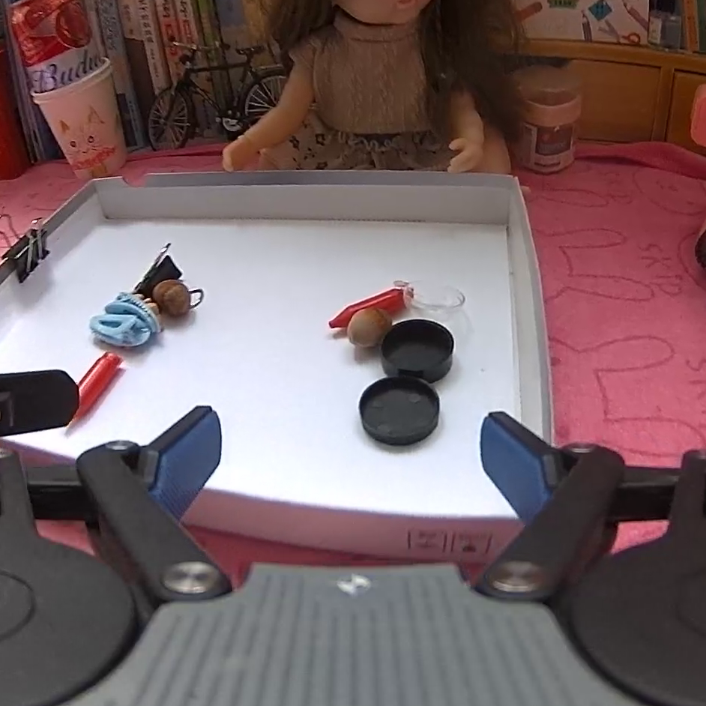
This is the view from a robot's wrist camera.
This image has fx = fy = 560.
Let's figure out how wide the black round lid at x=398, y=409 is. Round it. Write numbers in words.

Three centimetres

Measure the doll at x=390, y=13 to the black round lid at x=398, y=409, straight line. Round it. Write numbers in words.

Twenty-five centimetres

